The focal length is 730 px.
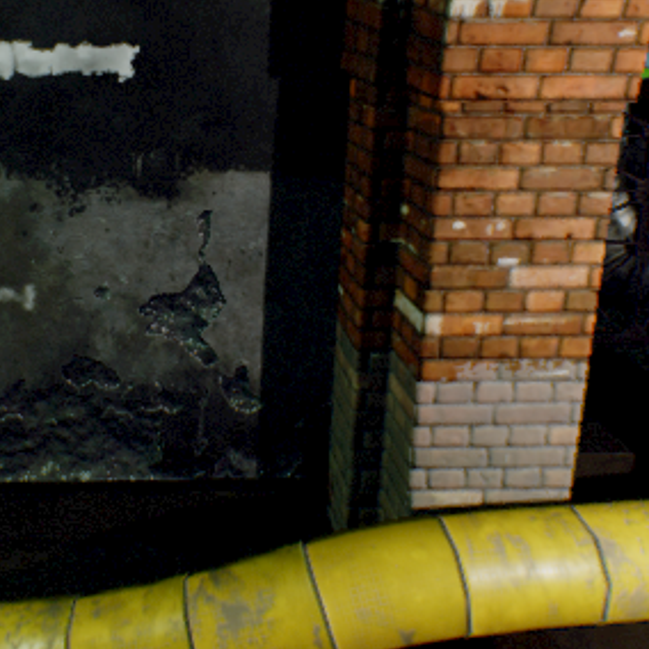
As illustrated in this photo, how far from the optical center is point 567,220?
2.90 m

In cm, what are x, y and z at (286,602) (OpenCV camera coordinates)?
(-17, 96, 285)

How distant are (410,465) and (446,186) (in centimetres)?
113

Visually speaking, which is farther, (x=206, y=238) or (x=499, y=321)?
(x=206, y=238)

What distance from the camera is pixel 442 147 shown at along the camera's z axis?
2.68 metres

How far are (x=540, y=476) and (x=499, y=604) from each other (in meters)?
0.58

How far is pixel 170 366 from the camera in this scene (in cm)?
353

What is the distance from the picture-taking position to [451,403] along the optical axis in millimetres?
3093

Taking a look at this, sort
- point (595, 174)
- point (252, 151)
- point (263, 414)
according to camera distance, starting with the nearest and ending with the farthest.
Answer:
point (595, 174)
point (252, 151)
point (263, 414)

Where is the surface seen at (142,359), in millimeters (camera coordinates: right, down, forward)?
(-884, 159, 3487)

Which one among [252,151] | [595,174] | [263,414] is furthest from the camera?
[263,414]

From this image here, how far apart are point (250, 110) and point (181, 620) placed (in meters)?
2.03

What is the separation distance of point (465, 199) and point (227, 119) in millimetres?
1063

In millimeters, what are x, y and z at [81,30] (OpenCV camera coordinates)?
(-1010, -1228, 2782)

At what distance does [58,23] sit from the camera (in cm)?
274

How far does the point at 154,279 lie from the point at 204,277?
0.77ft

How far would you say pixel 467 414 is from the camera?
3126mm

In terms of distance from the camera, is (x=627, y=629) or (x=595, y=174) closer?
(x=595, y=174)

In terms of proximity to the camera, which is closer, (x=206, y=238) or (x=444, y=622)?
(x=444, y=622)

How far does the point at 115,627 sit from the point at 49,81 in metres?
2.17

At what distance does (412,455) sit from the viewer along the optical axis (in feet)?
10.3

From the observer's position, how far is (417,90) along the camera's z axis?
107 inches

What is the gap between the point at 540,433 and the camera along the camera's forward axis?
3.23m
